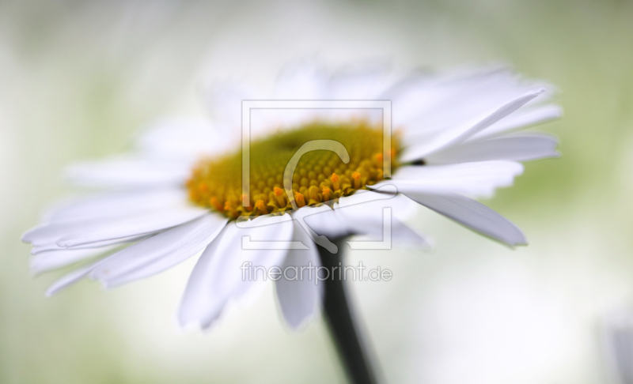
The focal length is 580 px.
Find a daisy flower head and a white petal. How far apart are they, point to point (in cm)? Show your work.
Daisy flower head: at (296, 201), depth ≈ 4.6 cm
White petal: at (111, 227), depth ≈ 4.9 cm
Offset in the image plane ≈ 1.6 cm
Depth offset = 4.9 - 4.6 = 0.3 cm
Total distance = √(offset in the image plane² + depth offset²) = √(1.6² + 0.3²) = 1.6 cm
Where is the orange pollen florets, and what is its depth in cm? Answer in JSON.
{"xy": [304, 178], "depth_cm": 4.8}
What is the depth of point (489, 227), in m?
0.038
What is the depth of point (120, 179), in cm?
6.3
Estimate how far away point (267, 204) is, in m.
0.047
